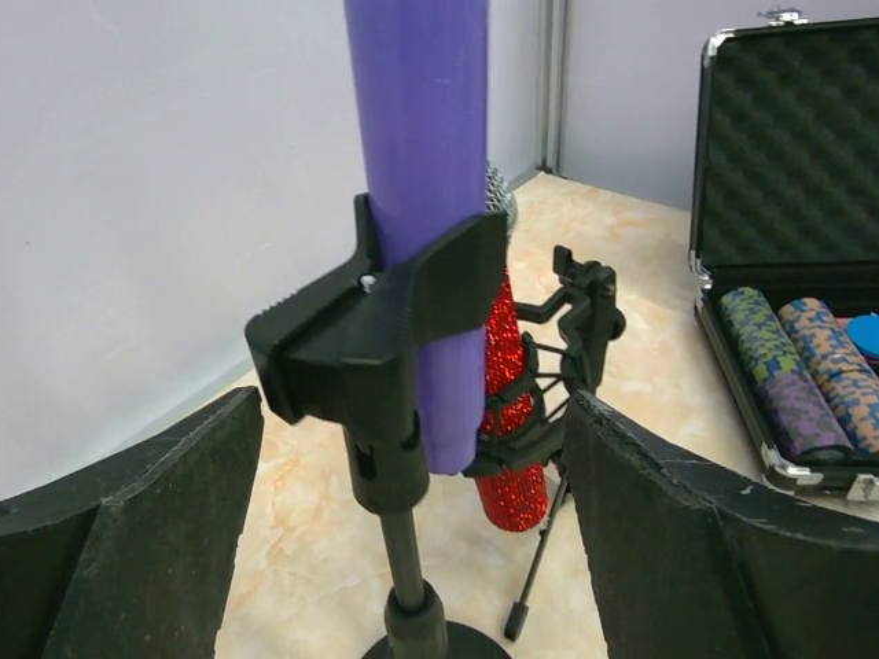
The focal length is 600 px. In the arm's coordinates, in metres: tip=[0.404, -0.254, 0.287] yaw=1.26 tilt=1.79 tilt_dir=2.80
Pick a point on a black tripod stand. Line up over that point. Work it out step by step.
Black tripod stand: pixel (334, 342)
Going straight down, the gripper lands at: (406, 406)
Offset right in the image ≈ -0.012 m
Offset up in the image ≈ -0.006 m (measured parallel to the ground, though from here the point appears above the landing spot)
Image right, in the arm's axes = (cos(yaw), sin(yaw)) = (cos(1.26), sin(1.26)) = (0.306, 0.952)
Image up, in the arm's axes = (-sin(yaw), cos(yaw)) = (-0.952, 0.306)
Move = offset right × image right + offset up × image up = -0.012 × (0.306, 0.952) + (-0.006) × (-0.952, 0.306) = (0.002, -0.013) m
Target = tip + move = (0.404, -0.254) + (0.002, -0.013) = (0.406, -0.267) m
Length of the move = √(0.002² + (-0.013)²) = 0.013 m
Lined up already (within 0.02 m)? 0.013 < 0.02, so yes
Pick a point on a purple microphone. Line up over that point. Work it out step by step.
Purple microphone: pixel (415, 37)
Going straight down, the gripper lands at: (406, 406)
Offset right in the image ≈ 0.013 m
Offset up in the image ≈ 0.038 m
Image right, in the arm's axes = (cos(yaw), sin(yaw)) = (cos(1.26), sin(1.26)) = (0.306, 0.952)
Image up, in the arm's axes = (-sin(yaw), cos(yaw)) = (-0.952, 0.306)
Move = offset right × image right + offset up × image up = 0.013 × (0.306, 0.952) + 0.038 × (-0.952, 0.306) = (-0.032, 0.024) m
Target = tip + move = (0.404, -0.254) + (-0.032, 0.024) = (0.372, -0.230) m
Length of the move = √((-0.032)² + 0.024²) = 0.040 m
Lined up already (within 0.02 m)? 0.040 ≥ 0.02, so no
